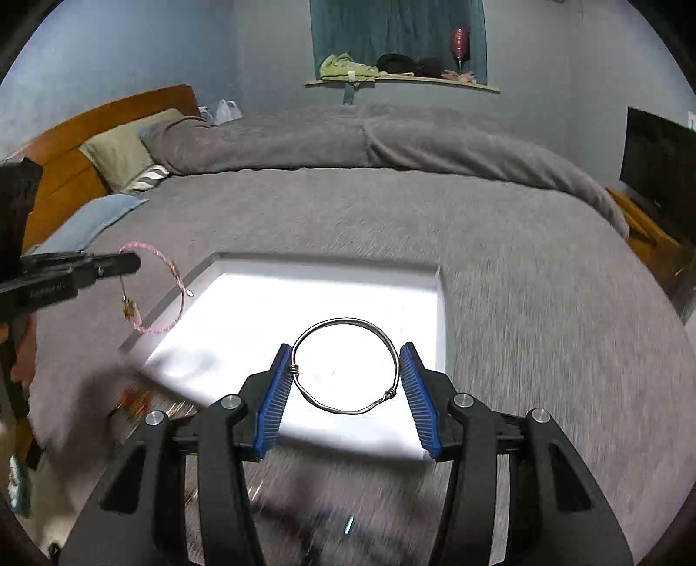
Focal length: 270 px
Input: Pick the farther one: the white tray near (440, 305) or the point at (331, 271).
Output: The point at (331, 271)
